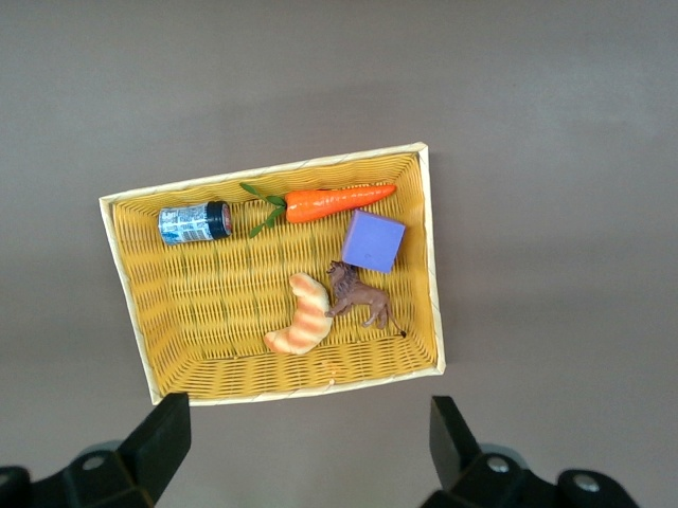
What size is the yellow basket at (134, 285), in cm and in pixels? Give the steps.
Actual span ≈ 38.3 cm
Opposite edges: (130, 309), (434, 257)
Apparent span = √((434 - 130)² + (309 - 257)²) = 308 px
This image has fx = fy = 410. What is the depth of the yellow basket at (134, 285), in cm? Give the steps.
Distance = focal length · actual span / apparent span = 410 · 38.3 / 308 = 51.0 cm
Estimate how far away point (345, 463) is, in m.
0.622
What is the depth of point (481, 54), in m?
0.511
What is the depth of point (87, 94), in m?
0.517
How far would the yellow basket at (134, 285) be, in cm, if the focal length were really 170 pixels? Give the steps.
Distance = focal length · actual span / apparent span = 170 · 38.3 / 308 = 21.1 cm
